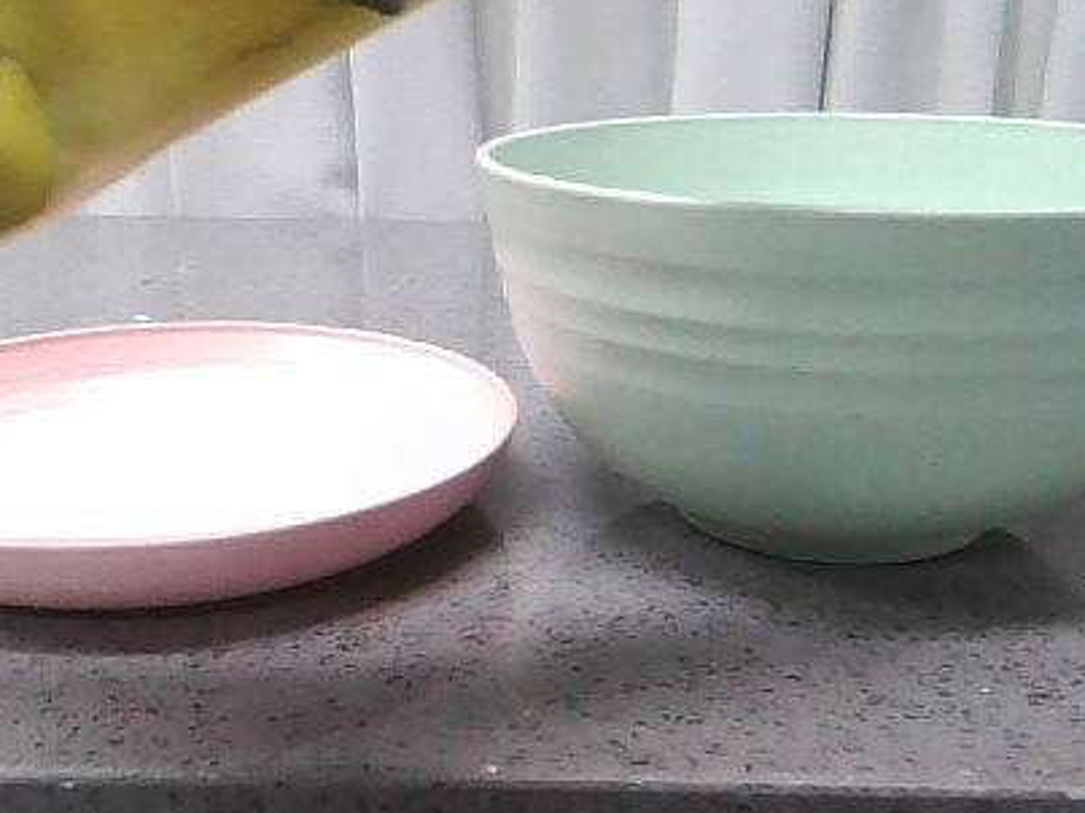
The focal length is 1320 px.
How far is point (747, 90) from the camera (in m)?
0.799
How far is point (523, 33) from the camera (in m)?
0.795
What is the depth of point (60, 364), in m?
0.443
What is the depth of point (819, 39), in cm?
78.6
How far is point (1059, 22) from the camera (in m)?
0.786
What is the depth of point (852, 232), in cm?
25.5
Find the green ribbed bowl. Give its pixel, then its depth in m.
(814, 335), 0.267 m
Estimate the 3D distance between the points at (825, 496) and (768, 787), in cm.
7.6
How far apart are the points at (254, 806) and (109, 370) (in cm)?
24.4
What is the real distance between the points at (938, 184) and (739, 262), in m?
0.194
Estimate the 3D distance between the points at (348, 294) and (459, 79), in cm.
15.0
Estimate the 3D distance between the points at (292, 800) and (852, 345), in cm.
14.3
